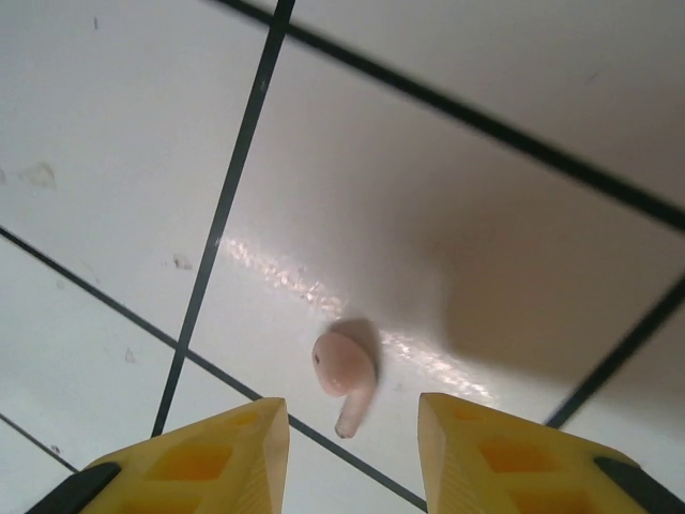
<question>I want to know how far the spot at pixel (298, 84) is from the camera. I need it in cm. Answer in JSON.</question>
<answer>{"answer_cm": 9.6}</answer>
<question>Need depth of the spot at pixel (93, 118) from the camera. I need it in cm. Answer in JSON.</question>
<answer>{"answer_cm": 11.9}</answer>
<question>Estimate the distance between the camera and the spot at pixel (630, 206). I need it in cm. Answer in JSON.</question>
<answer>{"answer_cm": 8.1}</answer>
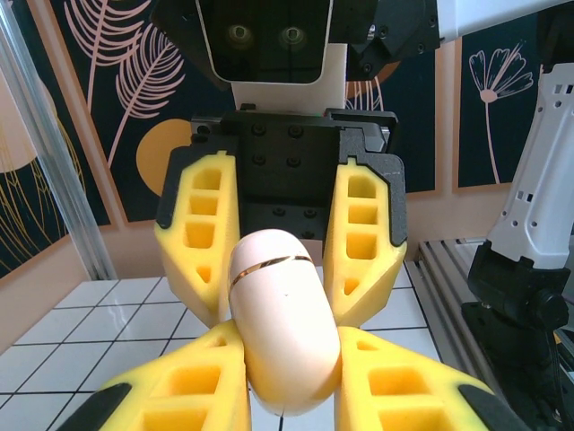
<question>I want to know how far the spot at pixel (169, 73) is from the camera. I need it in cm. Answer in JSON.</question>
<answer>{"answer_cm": 66.3}</answer>
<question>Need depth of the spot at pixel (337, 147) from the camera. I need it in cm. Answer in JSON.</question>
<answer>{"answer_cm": 15.1}</answer>
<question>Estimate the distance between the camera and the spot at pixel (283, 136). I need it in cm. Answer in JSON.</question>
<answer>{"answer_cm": 15.5}</answer>
